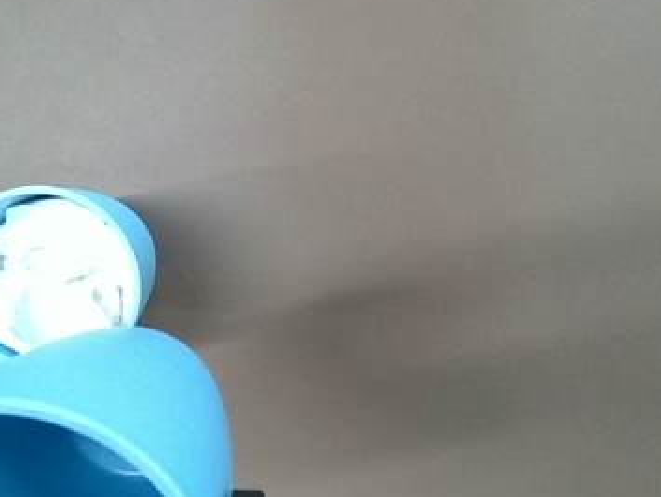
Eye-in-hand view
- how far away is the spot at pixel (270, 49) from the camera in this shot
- From the viewpoint of this photo, the spot at pixel (270, 49) is 0.376 m away.
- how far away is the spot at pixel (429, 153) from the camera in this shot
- From the viewpoint of this photo, the spot at pixel (429, 153) is 0.389 m away.
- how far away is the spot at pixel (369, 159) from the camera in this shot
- From the viewpoint of this photo, the spot at pixel (369, 159) is 0.387 m away.
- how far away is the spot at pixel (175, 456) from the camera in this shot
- From the viewpoint of this photo, the spot at pixel (175, 456) is 0.127 m away.
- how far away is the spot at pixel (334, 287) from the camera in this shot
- From the viewpoint of this photo, the spot at pixel (334, 287) is 0.394 m away.
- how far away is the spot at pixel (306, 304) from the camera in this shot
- From the viewpoint of this photo, the spot at pixel (306, 304) is 0.394 m away.
